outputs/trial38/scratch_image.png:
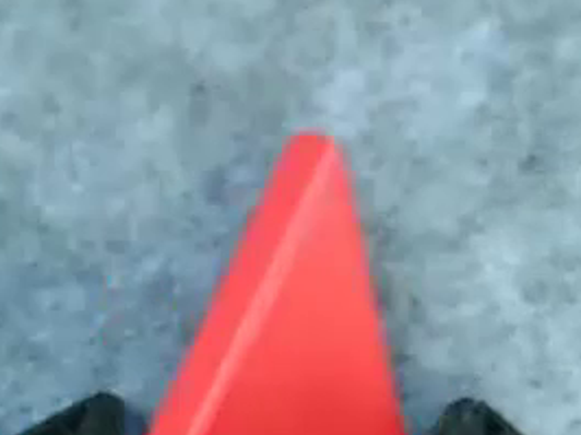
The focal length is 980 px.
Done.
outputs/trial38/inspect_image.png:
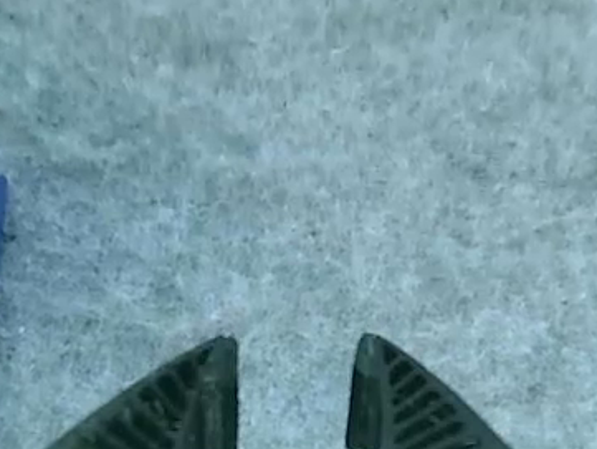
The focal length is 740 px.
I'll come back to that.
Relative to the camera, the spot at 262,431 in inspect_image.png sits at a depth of 0.175 metres.
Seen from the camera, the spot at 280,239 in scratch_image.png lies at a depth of 0.095 metres.
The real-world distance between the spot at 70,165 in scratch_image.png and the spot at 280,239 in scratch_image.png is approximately 0.024 metres.
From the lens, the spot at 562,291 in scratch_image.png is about 0.112 metres away.
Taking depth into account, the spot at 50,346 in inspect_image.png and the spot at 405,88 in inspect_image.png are 0.104 metres apart.
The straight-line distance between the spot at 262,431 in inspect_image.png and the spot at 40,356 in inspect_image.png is 0.054 metres.
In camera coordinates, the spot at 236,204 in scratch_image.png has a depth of 0.104 metres.
